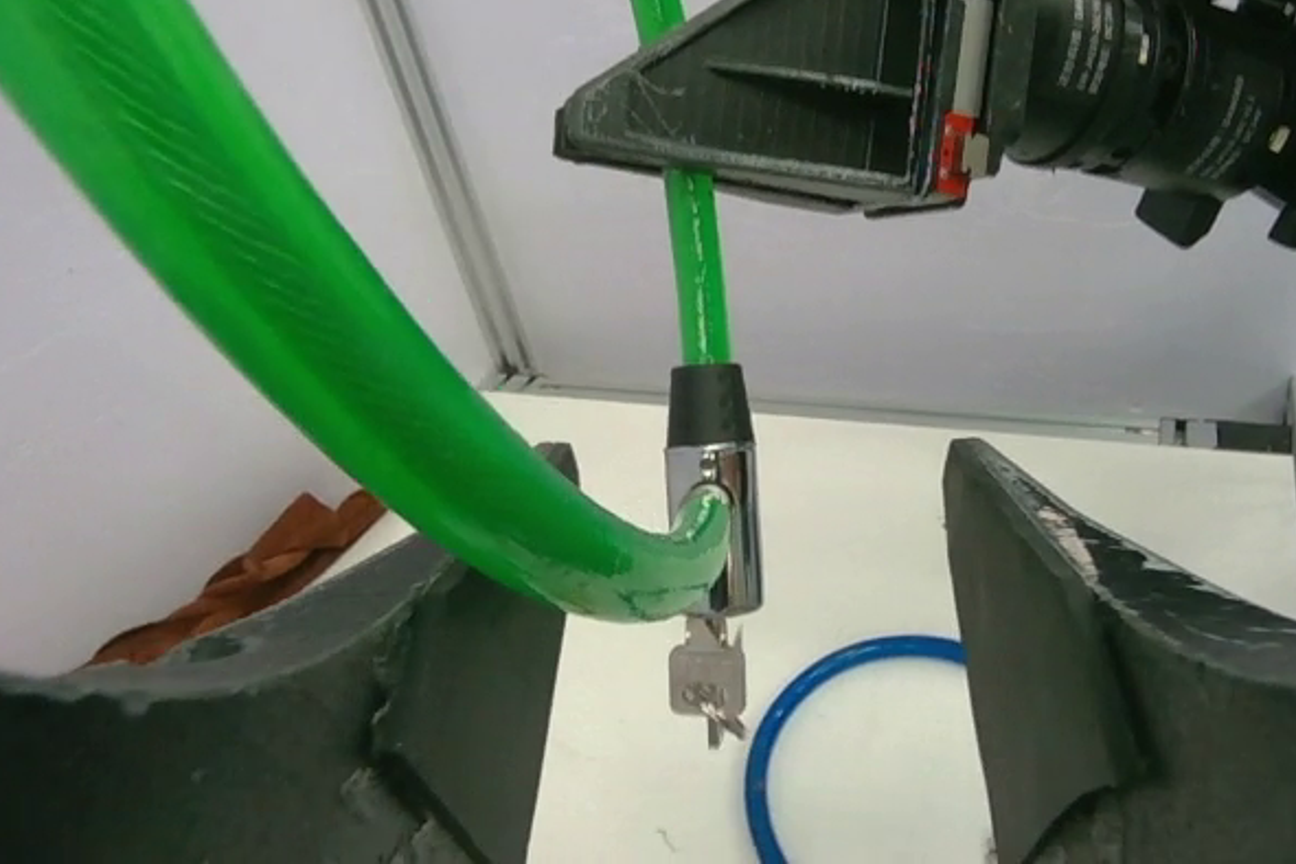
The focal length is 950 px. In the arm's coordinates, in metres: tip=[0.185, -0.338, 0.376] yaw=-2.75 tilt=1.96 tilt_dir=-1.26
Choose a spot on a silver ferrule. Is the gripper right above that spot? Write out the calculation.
Silver ferrule: at (718, 463)
Going straight down, the gripper lands: below the image
Error right in the image ≈ -0.015 m
Error up in the image ≈ 0.037 m
Image right, in the arm's axes = (cos(yaw), sin(yaw)) = (cos(-2.75), sin(-2.75)) = (-0.924, -0.382)
Image up, in the arm's axes = (-sin(yaw), cos(yaw)) = (0.382, -0.924)
Move = error right × image right + error up × image up = -0.015 × (-0.924, -0.382) + 0.037 × (0.382, -0.924) = (0.028, -0.028) m
New position = tip + move = (0.185, -0.338) + (0.028, -0.028) = (0.213, -0.366) m
Distance to move = √(0.028² + (-0.028)²) = 0.040 m
Lined up (within 0.02 m)? 0.040 ≥ 0.02, so no
